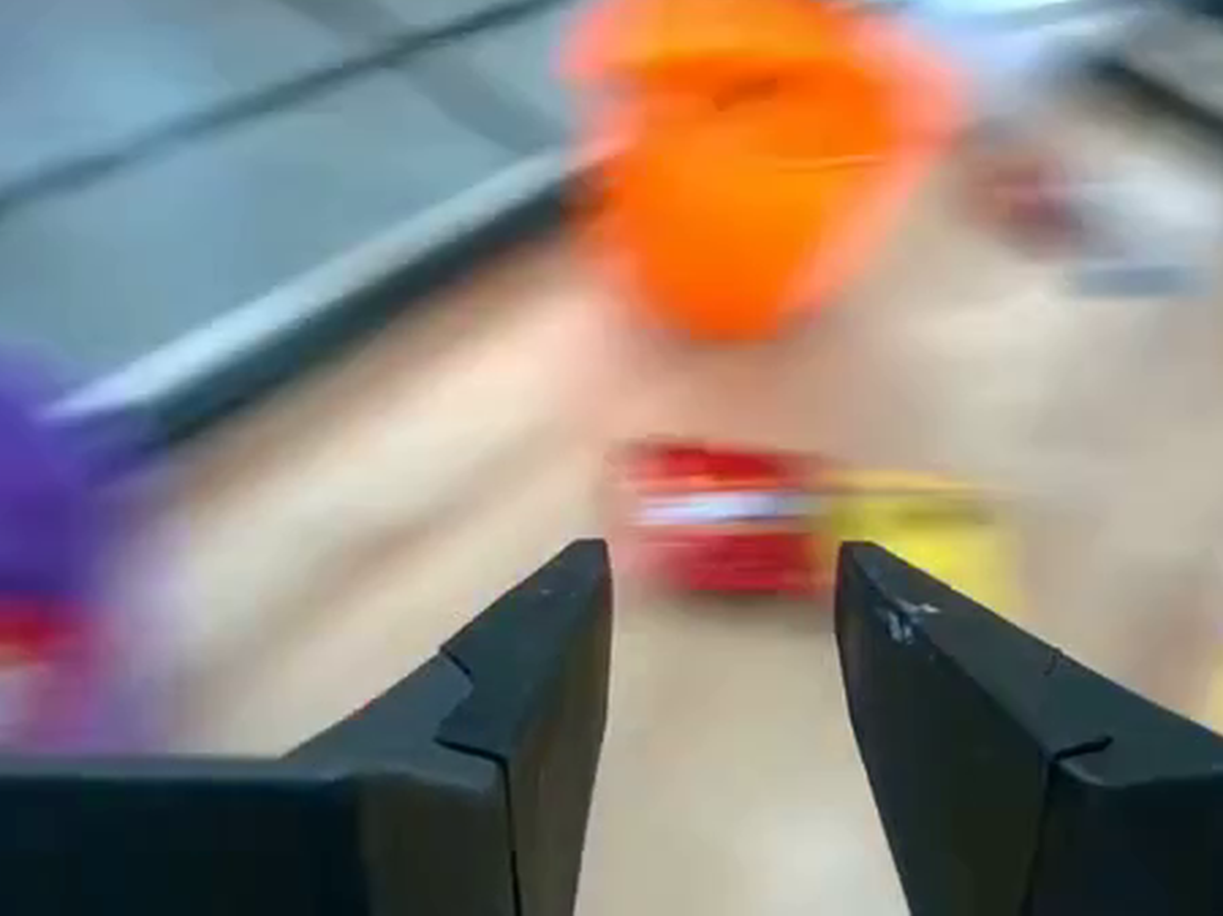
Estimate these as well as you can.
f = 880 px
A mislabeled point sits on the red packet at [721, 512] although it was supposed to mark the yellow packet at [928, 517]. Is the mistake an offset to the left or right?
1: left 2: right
1
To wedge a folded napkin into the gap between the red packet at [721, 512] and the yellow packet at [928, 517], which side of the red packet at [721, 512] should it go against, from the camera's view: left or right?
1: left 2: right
2
